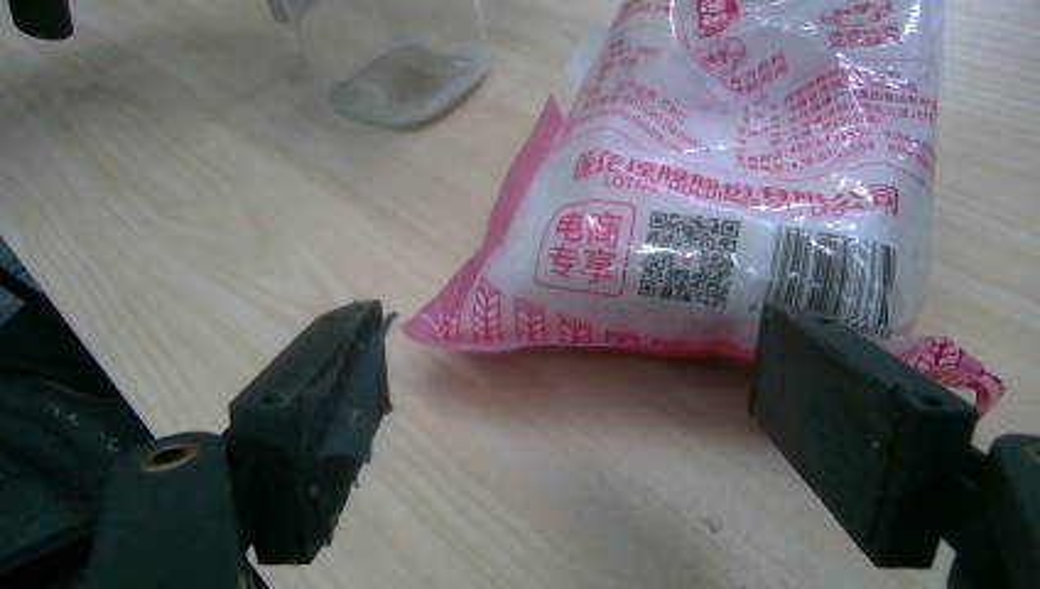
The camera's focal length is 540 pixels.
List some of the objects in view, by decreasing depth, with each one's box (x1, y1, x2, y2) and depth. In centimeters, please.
clear plastic container: [280, 0, 488, 128], 26.2 cm
pink white plastic bag: [405, 0, 944, 363], 14.9 cm

